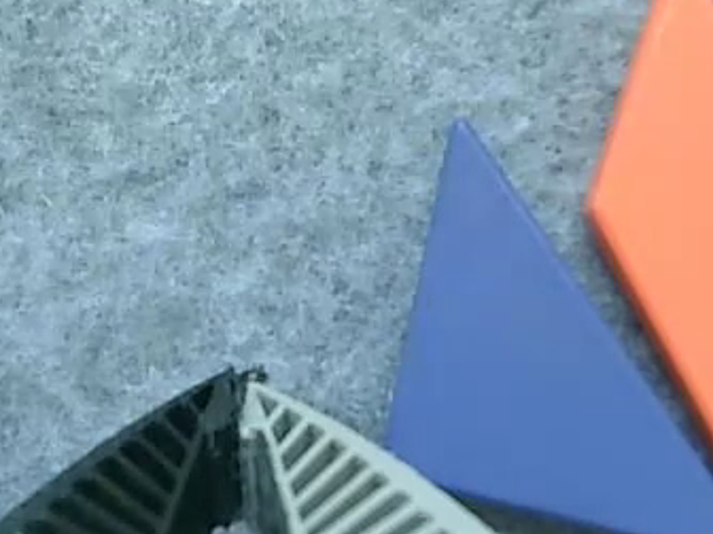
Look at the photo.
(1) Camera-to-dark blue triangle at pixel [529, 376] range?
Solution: Roughly 119 mm
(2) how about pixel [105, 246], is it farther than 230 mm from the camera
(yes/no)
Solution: No
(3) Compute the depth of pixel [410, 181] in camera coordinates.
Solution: Roughly 131 mm
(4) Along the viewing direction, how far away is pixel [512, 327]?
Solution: Roughly 120 mm
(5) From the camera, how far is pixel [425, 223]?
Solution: Roughly 131 mm
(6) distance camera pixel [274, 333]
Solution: Roughly 131 mm
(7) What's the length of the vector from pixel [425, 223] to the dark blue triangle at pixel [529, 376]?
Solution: Roughly 25 mm
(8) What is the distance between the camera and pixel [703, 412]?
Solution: Roughly 119 mm
